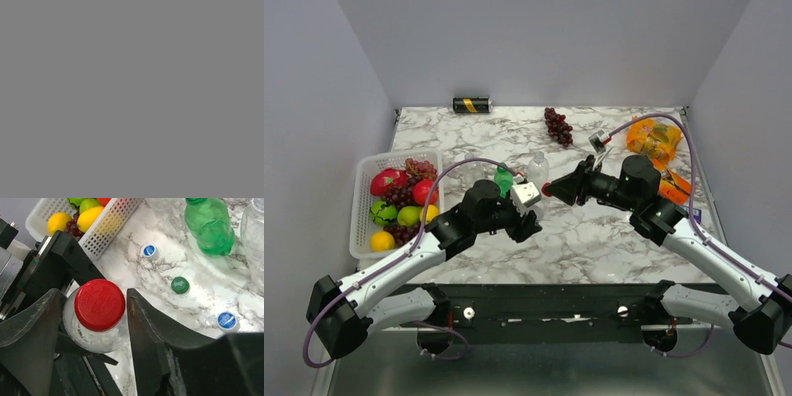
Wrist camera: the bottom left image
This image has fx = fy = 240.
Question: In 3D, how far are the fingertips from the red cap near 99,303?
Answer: 1.4 centimetres

